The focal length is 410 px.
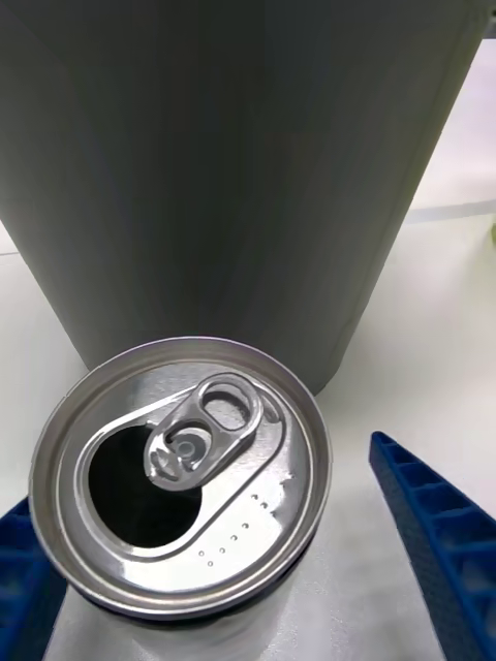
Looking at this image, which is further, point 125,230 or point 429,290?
point 429,290

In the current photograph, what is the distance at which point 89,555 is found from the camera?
0.208 ft

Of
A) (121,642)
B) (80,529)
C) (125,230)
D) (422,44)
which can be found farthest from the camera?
(121,642)

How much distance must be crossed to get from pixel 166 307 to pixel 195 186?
0.151ft

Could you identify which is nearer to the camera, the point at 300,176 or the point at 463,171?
the point at 300,176

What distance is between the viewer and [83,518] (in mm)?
67

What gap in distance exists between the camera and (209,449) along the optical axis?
7.5cm

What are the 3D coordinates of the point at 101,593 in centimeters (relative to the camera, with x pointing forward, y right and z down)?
(5.9, -2.1, 3.9)

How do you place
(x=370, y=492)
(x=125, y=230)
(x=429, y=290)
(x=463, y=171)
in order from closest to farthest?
(x=125, y=230) → (x=370, y=492) → (x=429, y=290) → (x=463, y=171)

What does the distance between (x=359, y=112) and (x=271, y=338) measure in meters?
0.080

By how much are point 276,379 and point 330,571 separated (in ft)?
0.355

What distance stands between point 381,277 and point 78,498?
248 millimetres

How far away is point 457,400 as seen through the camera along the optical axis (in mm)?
207

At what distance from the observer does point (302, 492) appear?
0.231 feet

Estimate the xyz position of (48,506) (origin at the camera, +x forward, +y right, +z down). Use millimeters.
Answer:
(68, -34, 29)

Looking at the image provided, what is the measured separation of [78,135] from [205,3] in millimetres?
39

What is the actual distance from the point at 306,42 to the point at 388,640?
17.7 cm

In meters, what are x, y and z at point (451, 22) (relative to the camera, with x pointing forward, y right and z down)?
(0.089, 0.045, -0.069)

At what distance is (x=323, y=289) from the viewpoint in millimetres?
142

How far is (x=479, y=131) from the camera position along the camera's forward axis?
0.459 meters

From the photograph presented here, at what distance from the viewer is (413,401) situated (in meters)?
0.207

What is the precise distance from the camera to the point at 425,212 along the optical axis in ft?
1.103

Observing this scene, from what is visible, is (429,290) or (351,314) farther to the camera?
(429,290)
